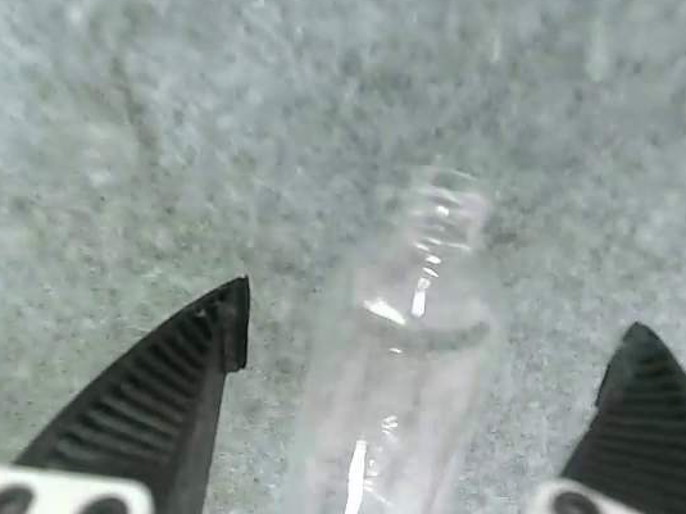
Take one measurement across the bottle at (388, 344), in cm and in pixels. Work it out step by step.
Physical size ≈ 5.0 cm
Edges: (317, 334), (493, 361)
Size in the image = √((493 - 317)² + (361 - 334)²) = 178 px
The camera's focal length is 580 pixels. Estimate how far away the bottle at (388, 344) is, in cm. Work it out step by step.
Depth = focal length · physical size / size in the image = 580 · 5.0 / 178 = 16.3 cm
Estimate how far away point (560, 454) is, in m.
0.175
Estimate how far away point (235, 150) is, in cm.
13.6
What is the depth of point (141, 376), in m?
0.096
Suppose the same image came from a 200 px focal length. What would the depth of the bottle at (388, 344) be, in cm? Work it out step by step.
Depth = focal length · physical size / size in the image = 200 · 5.0 / 178 = 5.6 cm
